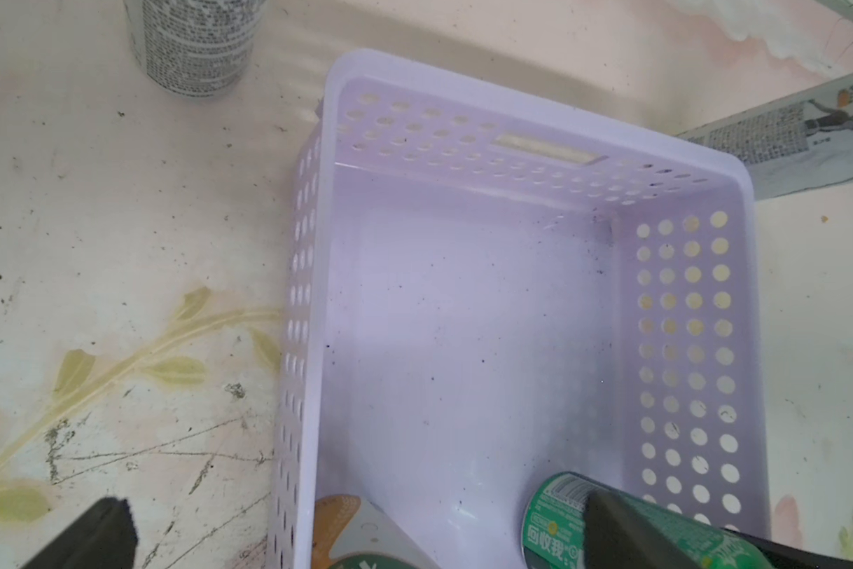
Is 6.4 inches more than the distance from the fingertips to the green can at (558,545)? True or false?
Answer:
false
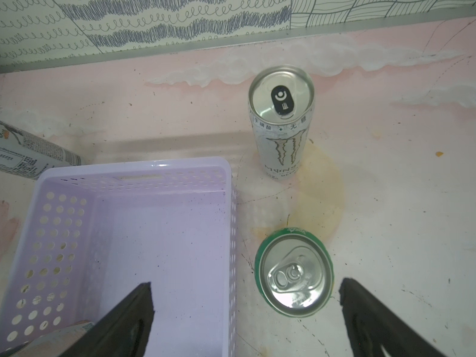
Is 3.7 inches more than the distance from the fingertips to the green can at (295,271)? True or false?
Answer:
true
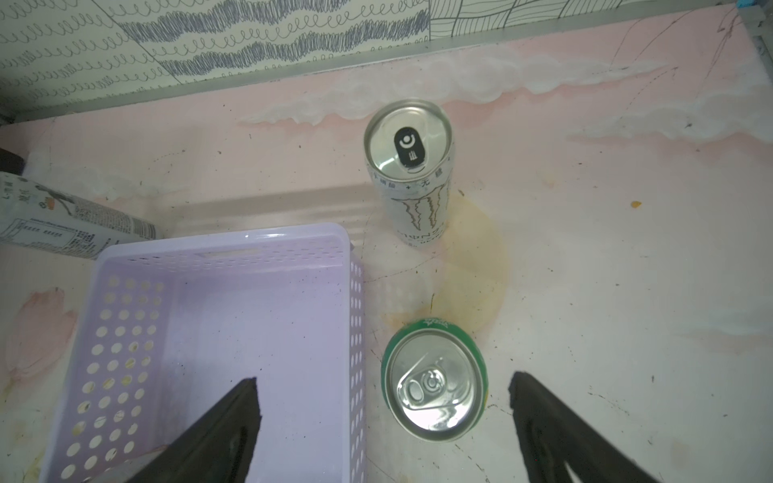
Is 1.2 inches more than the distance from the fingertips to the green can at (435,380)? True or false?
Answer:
false
